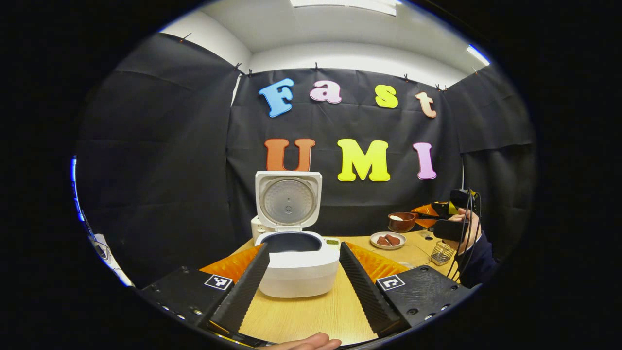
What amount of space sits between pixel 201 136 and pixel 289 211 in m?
0.665

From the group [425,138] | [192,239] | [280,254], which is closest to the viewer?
[280,254]

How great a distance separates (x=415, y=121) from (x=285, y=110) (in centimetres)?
90.7

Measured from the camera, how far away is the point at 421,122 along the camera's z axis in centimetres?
83.1

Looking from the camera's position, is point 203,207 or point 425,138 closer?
point 203,207

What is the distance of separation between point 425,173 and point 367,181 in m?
0.425

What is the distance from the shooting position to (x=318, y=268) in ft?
0.945

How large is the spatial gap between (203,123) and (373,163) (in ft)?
3.435

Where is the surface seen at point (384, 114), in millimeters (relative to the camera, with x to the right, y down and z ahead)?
(499, -480, 890)

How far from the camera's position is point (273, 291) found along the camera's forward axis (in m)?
0.276

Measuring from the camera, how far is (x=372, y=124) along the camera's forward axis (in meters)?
0.902

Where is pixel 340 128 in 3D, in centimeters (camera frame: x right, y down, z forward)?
(18.7, -34.7, 91.7)

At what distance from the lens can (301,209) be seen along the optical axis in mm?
542

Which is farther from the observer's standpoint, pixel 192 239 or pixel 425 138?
pixel 425 138

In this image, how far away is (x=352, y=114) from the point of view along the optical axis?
0.910 metres

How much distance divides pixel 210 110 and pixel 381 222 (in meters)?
1.310

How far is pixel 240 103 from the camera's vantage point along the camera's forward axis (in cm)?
89.4

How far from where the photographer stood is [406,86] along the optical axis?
0.846m

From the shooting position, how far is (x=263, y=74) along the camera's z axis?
902 mm

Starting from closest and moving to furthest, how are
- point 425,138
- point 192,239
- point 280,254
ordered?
1. point 280,254
2. point 192,239
3. point 425,138

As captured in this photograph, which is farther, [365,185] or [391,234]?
[365,185]

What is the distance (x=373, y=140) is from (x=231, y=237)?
45.46 inches

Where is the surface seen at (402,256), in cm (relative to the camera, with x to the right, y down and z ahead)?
(38.7, 38.2, 49.0)
